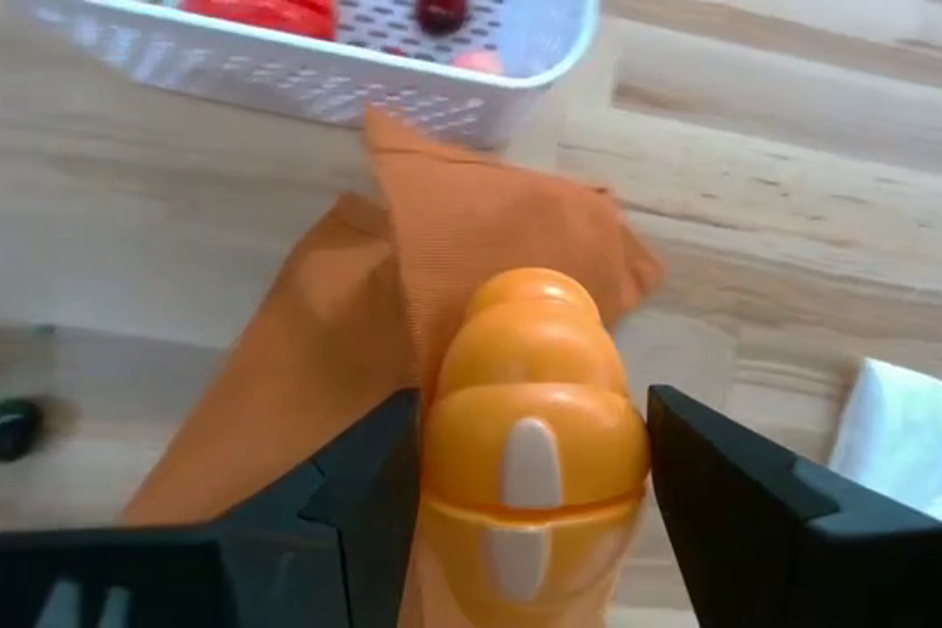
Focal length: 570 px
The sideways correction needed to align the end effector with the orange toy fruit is four millimetres to the left.
